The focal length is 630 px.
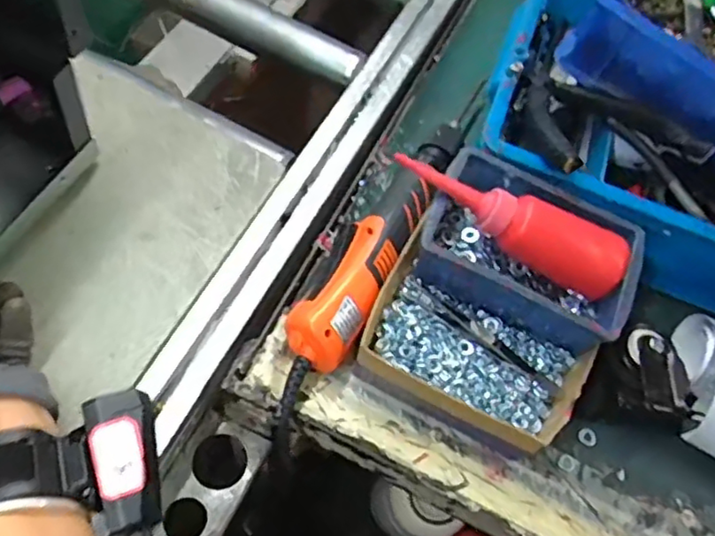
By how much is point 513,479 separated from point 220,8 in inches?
20.38

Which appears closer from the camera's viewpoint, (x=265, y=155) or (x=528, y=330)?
(x=528, y=330)

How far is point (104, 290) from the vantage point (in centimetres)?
45.2

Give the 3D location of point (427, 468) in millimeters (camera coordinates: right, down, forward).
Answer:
(46, 132, 415)

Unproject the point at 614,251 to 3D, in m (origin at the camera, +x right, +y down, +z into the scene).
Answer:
(0.177, -0.011, 0.434)

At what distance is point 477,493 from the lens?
414mm

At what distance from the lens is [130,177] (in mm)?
499

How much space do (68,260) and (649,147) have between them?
45.0 centimetres

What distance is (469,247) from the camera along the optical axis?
1.484ft

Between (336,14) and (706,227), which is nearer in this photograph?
(706,227)

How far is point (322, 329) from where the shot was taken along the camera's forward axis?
40.7cm

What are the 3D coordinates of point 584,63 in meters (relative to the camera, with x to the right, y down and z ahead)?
(0.184, -0.166, 0.513)

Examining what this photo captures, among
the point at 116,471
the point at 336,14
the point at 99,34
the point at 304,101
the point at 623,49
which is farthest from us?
the point at 99,34

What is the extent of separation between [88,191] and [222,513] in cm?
26.0

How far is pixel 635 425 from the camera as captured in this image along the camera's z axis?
45.0 centimetres

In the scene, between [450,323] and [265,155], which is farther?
[265,155]

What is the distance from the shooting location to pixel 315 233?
493 mm

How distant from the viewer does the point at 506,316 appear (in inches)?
17.49

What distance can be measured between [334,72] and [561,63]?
0.222m

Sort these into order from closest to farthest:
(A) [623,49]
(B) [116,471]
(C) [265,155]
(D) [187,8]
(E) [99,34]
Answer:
(B) [116,471] < (A) [623,49] < (C) [265,155] < (D) [187,8] < (E) [99,34]

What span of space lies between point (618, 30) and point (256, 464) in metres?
0.420

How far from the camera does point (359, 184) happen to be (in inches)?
20.32

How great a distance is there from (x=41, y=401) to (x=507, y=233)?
305mm
